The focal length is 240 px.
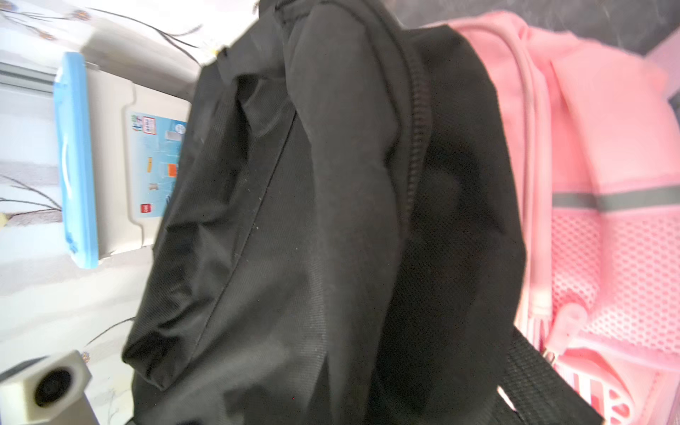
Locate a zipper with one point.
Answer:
(415, 147)

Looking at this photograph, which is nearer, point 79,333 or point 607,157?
point 607,157

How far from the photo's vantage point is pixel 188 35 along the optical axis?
1.317ft

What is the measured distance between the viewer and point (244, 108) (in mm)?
184

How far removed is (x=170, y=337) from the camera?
18.3 cm

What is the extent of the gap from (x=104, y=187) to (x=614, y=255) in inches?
24.91

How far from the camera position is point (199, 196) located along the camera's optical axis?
7.45 inches

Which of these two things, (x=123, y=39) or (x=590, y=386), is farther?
(x=123, y=39)

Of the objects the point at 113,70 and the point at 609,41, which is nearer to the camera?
the point at 609,41

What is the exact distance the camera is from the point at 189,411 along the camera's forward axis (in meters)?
0.173

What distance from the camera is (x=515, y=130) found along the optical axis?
133 mm

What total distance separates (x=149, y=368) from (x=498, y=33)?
308 mm

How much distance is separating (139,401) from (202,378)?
0.062m

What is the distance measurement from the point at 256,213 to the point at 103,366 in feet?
2.472

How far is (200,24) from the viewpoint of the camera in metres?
0.379

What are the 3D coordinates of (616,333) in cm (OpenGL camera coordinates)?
(13.8, -6.0, -12.1)

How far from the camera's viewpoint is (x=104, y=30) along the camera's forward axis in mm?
389

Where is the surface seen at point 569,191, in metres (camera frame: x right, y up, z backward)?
(0.124, 0.008, -0.131)
